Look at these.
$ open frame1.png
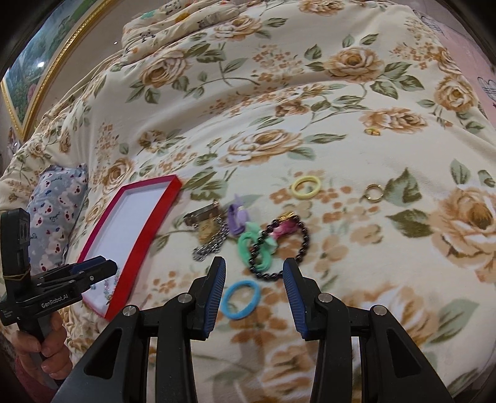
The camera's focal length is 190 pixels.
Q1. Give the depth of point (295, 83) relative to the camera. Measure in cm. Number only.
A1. 42.3

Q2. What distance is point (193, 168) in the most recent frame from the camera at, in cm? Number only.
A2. 37.2

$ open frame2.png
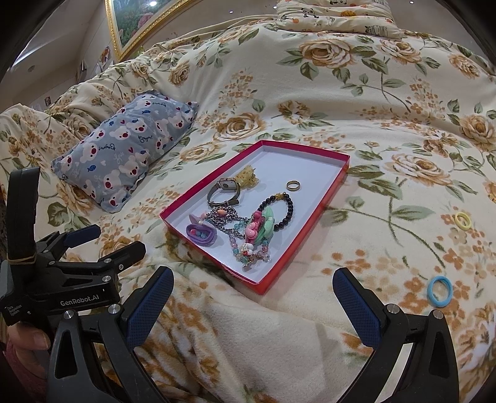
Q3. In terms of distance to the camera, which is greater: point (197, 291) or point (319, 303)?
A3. point (197, 291)

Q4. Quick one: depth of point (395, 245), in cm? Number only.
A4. 17.5

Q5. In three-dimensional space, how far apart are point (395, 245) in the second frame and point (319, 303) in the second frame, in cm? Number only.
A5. 11.5

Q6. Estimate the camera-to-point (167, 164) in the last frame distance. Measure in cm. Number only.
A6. 56.8

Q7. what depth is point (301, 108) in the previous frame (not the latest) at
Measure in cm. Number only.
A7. 36.9

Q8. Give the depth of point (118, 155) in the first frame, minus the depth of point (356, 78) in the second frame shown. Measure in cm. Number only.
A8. 13.0

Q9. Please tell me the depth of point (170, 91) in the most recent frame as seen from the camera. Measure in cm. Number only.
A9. 65.5

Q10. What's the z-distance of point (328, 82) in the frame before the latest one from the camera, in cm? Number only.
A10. 39.5

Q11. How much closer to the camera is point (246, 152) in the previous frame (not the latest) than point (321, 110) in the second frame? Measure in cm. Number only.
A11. 14.4

